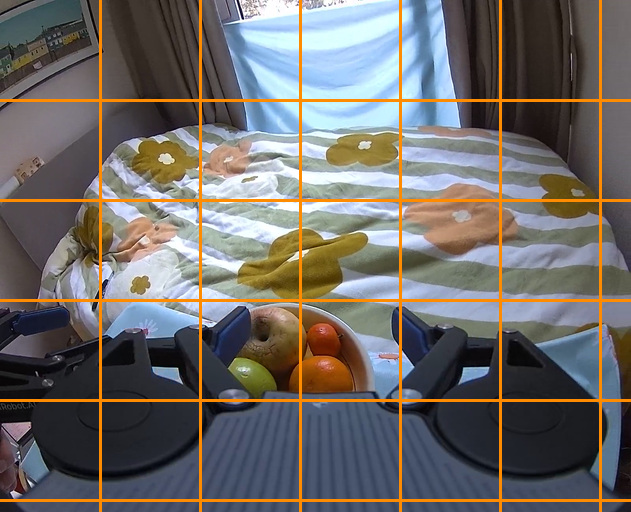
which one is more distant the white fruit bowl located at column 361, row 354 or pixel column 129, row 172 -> Pixel column 129, row 172.
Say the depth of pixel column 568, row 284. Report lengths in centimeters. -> 42.6 cm.
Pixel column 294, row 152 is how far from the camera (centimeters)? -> 106.5 cm.
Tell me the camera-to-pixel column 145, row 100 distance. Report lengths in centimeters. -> 133.3 cm.
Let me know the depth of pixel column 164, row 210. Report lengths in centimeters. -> 100.3 cm.
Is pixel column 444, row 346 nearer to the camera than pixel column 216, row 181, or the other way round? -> Pixel column 444, row 346.
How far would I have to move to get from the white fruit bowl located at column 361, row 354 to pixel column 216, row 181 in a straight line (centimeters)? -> 101.2 cm.
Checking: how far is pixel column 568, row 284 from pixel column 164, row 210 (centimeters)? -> 124.6 cm.
